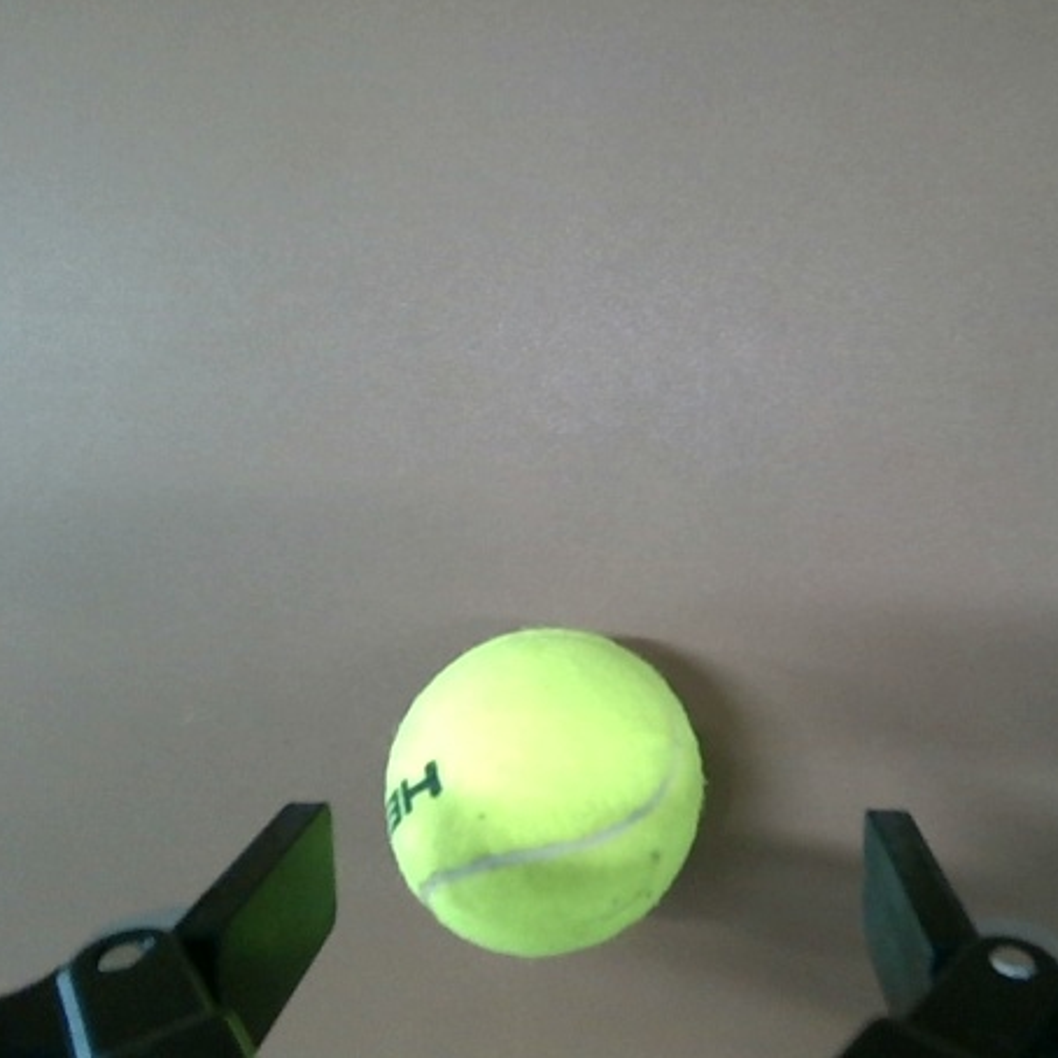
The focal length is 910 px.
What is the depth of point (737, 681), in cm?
21.3
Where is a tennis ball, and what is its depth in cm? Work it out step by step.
Position in the image: (544, 772)
Opposite edges: (429, 906), (660, 675)
Span in pixels = sqrt((660 - 429)^2 + (906 - 675)^2) = 327 px
Physical span ≈ 6.1 cm
Distance from the camera = focal length * physical span / span in pixels = 910 * 6.1 / 327 = 17.0 cm
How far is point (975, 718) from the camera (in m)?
0.200
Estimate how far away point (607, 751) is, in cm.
16.6
